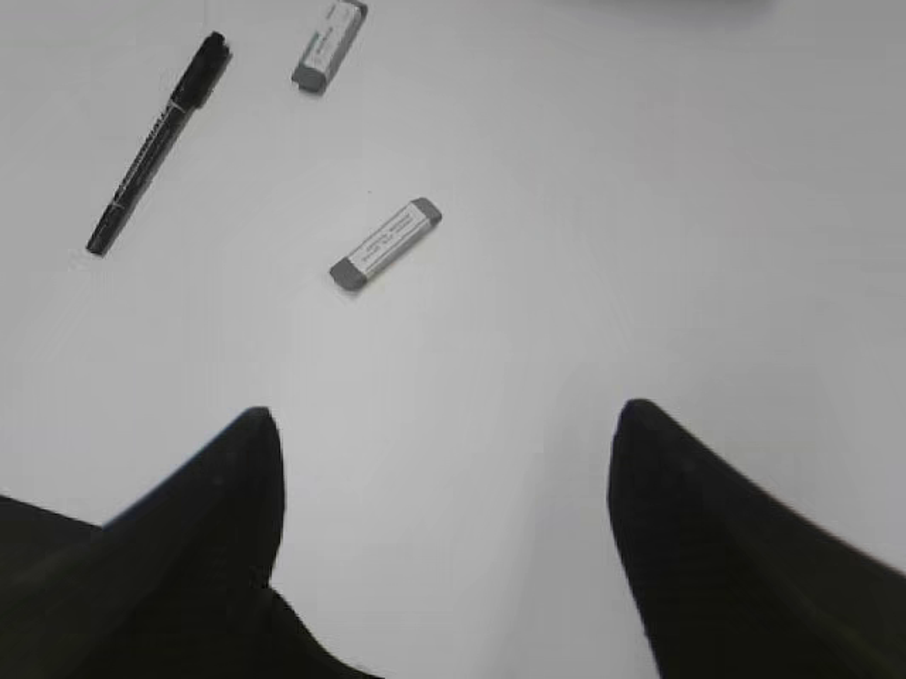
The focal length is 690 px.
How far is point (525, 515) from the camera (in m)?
0.33
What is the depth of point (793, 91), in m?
0.38
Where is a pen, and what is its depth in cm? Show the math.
Location: (156, 140)
Edges: (94, 254), (224, 38)
Span in pixels = √((224 - 94)² + (254 - 38)²) = 252 px
Real span ≈ 13.7 cm
Depth = focal length · real span / span in pixels = 690 · 13.7 / 252 = 37.5 cm
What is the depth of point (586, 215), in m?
0.36
